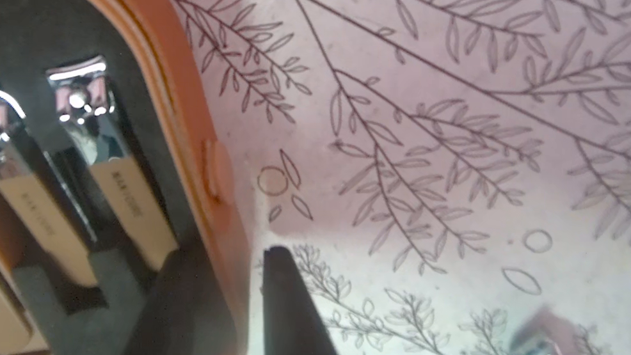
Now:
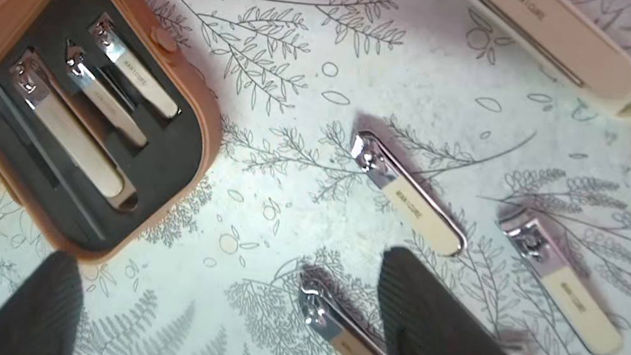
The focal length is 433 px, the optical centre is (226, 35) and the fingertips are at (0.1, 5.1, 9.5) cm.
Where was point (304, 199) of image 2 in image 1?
out of view
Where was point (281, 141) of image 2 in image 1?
[397, 309]
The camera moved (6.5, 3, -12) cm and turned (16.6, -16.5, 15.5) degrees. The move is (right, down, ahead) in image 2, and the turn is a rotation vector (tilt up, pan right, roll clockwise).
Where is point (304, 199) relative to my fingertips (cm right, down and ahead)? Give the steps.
Match in image 1: out of view, so can't triangulate
Depth by eye ≈ 18.9 cm
Right of the camera ≈ 3.4 cm
Down from the camera ≈ 6.7 cm
Offset = (right, down, depth) - fingertips = (3.4, 6.7, 18.9) - (0.1, 5.1, 9.5) = (3.3, 1.6, 9.4) cm
Is that point where the fingertips would close? no
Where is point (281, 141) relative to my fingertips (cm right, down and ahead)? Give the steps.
Match in image 1: (397, 309)
Lens distortion: small
With the camera's turn undone = (397, 309) rotated by (-16.6, 16.5, -15.5) degrees = (794, 525)
Disparity in x = 794 - 281 = 513 px
Pixels from centre = 794 - 226 = 568 px
Depth = (focal length × move right - pixels from centre × move ahead) / disparity = (433 × 6.5 - 568 × (-12)) / 513 = (2814.5 - (-6816)) / 513 = 9630.5 / 513 = 18.8 cm
Right of the camera ≈ 2.4 cm
Down from the camera ≈ 4.3 cm
Offset = (right, down, depth) - fingertips = (2.4, 4.3, 18.8) - (0.1, 5.1, 9.5) = (2.3, -0.8, 9.3) cm
Is that point where the fingertips would close? no
